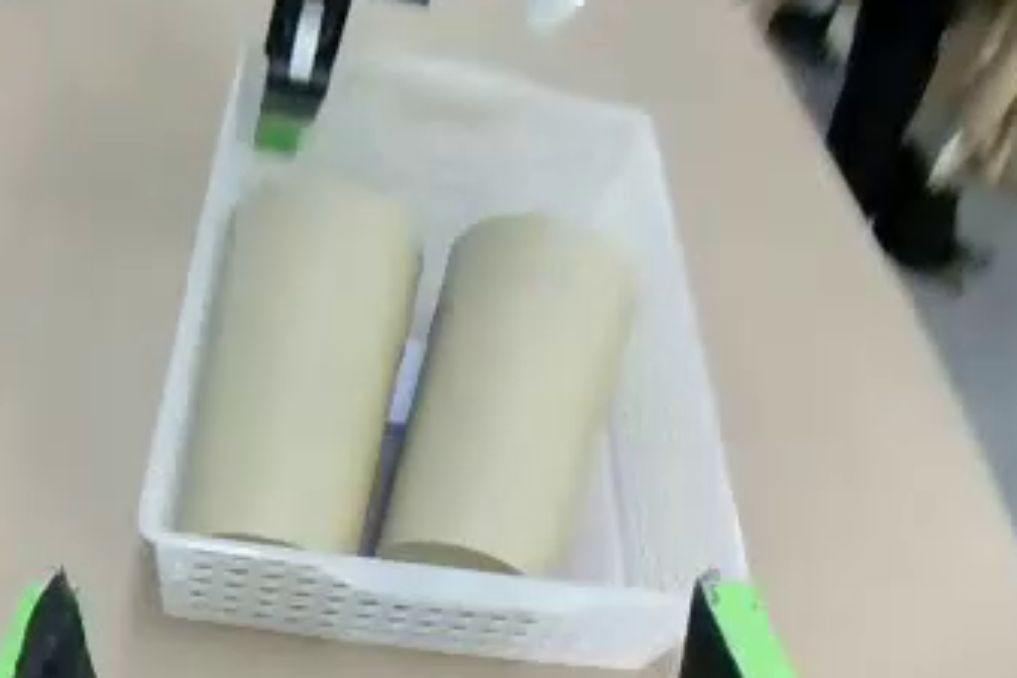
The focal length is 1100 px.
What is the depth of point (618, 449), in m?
0.493
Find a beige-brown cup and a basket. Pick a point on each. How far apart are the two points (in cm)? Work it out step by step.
Beige-brown cup: pixel (540, 295), depth ≈ 42.0 cm
Basket: pixel (473, 143), depth ≈ 56.1 cm
Difference in the image plane ≈ 7.8 cm
Depth difference = 56.1 − 42.0 = 14.1 cm
Straight-line distance = √(difference in the image plane² + depth difference²) = √(7.8² + 14.1²) = 16.1 cm
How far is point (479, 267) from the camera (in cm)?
43.5
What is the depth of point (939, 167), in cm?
221.6
